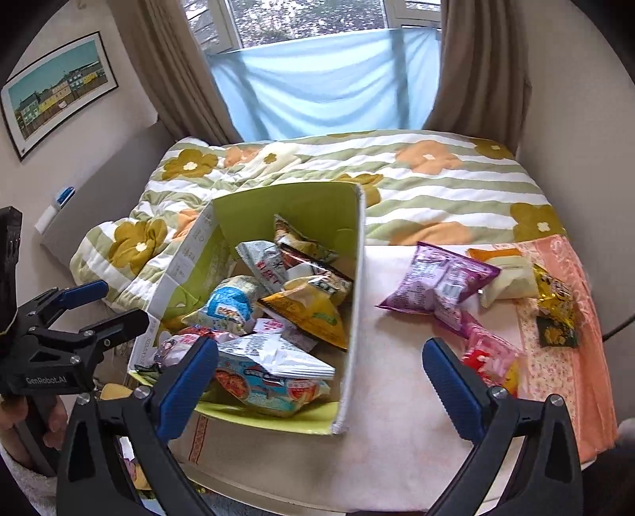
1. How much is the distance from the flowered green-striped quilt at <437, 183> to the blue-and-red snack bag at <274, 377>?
About 847 millimeters
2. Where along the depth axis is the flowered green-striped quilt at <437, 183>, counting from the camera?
About 761 millimeters
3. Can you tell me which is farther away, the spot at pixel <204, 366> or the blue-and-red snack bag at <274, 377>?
The blue-and-red snack bag at <274, 377>
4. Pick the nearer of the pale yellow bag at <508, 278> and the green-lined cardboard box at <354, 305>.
The green-lined cardboard box
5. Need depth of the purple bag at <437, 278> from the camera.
About 276 millimeters
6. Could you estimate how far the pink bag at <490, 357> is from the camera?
About 200 millimeters
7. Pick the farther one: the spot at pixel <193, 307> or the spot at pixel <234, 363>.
The spot at pixel <193, 307>
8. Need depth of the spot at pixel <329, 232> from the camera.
About 383 millimeters
